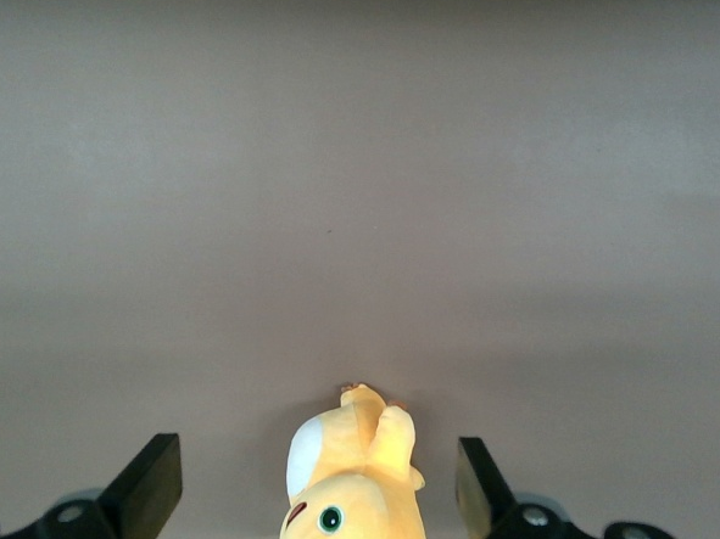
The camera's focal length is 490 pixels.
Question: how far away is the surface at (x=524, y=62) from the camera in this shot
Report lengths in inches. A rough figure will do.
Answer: About 20 inches from the camera.

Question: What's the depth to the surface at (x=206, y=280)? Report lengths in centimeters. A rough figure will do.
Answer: Somewhere near 54 centimeters.

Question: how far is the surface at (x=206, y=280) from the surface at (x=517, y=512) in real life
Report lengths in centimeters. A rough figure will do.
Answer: I get 48 centimeters.

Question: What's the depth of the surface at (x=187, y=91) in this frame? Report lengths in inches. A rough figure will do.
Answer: It's 20 inches away.

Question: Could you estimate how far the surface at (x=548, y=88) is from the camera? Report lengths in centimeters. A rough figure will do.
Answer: Somewhere near 51 centimeters.

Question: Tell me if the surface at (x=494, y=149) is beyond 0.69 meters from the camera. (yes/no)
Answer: no

